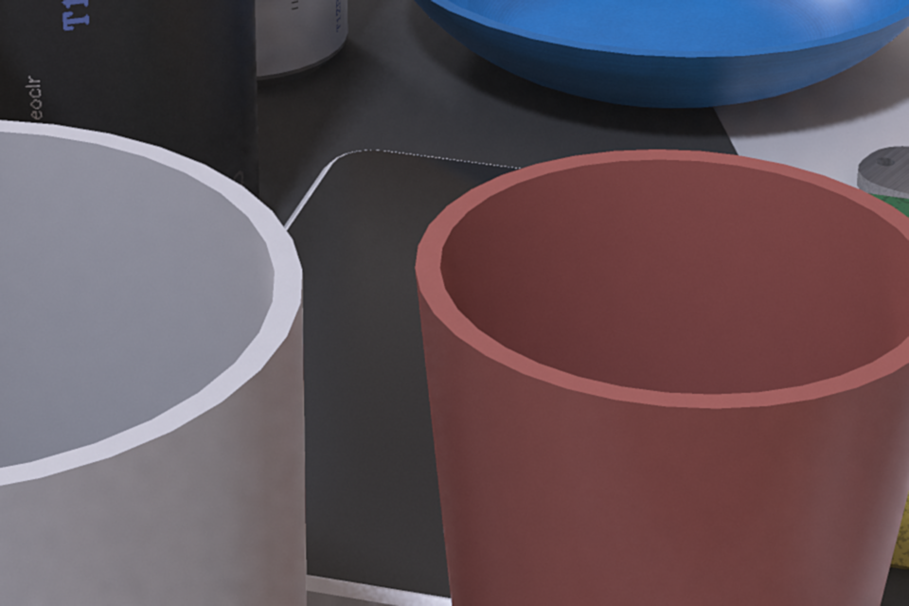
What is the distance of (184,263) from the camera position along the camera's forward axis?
1.032 ft

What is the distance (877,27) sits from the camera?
55.6 cm

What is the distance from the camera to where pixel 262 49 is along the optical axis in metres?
0.580

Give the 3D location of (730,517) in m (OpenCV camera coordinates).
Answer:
(0.032, 0.025, 0.303)

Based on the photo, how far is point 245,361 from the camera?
0.271 metres

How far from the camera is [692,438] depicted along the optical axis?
0.970 ft

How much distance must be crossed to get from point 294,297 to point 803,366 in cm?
9.4

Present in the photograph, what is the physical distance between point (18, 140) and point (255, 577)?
6.9cm

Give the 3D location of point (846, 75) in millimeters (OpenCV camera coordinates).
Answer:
(89, -52, 603)

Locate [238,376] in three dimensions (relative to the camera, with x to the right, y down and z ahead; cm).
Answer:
(-2.2, 0.7, 26.8)

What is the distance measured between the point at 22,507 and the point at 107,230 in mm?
73

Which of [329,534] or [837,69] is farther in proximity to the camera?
[837,69]

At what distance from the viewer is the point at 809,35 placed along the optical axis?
0.609 metres

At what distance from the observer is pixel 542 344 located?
13.87 inches

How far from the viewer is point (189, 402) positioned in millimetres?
263

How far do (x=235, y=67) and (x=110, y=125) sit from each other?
0.104 ft

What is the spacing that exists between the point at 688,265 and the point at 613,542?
2.31 inches

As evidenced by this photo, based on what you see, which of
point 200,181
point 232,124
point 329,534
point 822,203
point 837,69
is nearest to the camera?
point 200,181

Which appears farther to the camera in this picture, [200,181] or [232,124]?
[232,124]

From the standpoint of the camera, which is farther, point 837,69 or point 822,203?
point 837,69

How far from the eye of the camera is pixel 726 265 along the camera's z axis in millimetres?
352

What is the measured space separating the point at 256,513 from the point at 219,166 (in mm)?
231

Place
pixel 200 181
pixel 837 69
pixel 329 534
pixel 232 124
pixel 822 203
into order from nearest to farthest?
pixel 200 181, pixel 822 203, pixel 329 534, pixel 232 124, pixel 837 69
